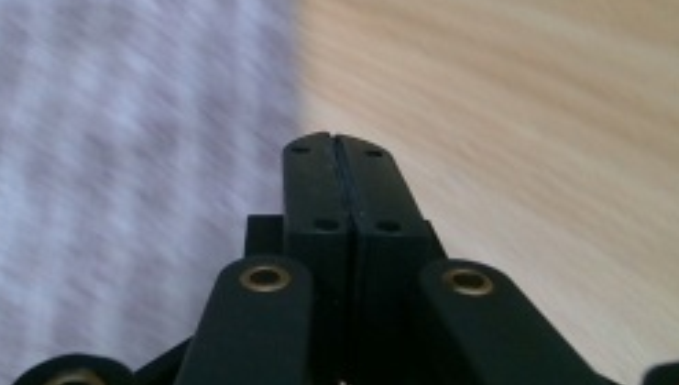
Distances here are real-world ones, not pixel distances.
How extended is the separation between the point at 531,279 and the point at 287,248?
0.255ft

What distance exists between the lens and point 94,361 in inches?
2.38

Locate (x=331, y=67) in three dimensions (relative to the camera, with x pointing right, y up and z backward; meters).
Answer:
(-0.002, 0.034, -0.160)

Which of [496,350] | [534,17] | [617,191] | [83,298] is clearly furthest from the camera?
[534,17]

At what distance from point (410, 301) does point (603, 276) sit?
82mm

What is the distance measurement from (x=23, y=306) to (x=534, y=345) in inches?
4.20

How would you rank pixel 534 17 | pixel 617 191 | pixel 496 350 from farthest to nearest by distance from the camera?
pixel 534 17
pixel 617 191
pixel 496 350

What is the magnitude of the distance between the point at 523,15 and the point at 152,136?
0.360 ft

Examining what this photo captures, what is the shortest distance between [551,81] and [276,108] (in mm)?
74

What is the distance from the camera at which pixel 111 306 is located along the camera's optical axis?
126 mm

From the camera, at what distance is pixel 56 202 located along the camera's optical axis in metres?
0.14

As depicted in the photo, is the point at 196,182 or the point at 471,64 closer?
the point at 196,182

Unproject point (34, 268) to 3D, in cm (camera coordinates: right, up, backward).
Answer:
(-6.8, -1.7, -12.8)

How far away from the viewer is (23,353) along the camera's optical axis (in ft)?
0.39

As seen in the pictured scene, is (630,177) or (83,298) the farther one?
(630,177)

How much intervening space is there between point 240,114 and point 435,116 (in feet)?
0.16

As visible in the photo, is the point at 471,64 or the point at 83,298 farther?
the point at 471,64

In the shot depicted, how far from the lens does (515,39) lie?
0.17m

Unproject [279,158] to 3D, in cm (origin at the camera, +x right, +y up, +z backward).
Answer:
(-1.5, 0.9, -14.6)

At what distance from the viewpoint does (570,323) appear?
136 mm

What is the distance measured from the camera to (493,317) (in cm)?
6.8

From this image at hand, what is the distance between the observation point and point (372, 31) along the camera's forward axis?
0.546 ft

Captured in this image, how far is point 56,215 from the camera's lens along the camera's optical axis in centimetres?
13.3
